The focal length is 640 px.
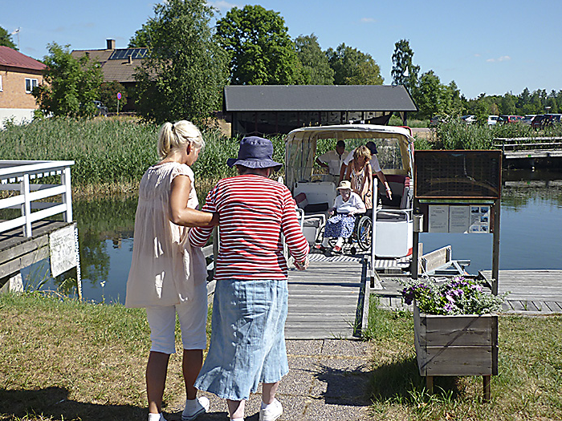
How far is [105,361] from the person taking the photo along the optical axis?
17.4 ft

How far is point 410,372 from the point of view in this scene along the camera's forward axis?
479 centimetres

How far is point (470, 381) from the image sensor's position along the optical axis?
4.80 meters

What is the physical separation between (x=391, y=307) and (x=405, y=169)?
6.55m

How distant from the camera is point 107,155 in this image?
2572 cm

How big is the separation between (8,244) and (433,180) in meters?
6.37

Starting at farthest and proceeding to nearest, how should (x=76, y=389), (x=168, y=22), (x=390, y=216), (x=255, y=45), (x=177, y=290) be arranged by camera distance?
(x=255, y=45) → (x=168, y=22) → (x=390, y=216) → (x=76, y=389) → (x=177, y=290)

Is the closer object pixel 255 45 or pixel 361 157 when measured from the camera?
pixel 361 157

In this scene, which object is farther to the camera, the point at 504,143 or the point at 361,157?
the point at 504,143

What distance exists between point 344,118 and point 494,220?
34.3m

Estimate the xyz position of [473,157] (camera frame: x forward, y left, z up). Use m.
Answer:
(7.46, -2.23, 0.61)

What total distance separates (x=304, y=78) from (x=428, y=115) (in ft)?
54.5

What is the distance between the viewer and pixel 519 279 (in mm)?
8836

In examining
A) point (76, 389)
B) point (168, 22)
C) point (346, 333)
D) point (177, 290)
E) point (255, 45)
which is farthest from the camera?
point (255, 45)

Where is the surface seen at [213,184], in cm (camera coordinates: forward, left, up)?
(2649, 279, 110)

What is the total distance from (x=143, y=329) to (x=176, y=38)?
130ft

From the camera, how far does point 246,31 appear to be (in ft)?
215

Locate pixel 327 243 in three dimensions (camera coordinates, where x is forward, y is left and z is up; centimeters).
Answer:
(1108, -81, -57)

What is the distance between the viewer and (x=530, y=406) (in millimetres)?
4350

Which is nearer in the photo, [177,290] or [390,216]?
[177,290]

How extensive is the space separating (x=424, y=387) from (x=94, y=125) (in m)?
27.8

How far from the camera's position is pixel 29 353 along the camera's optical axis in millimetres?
5372

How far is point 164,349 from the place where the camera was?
12.8ft
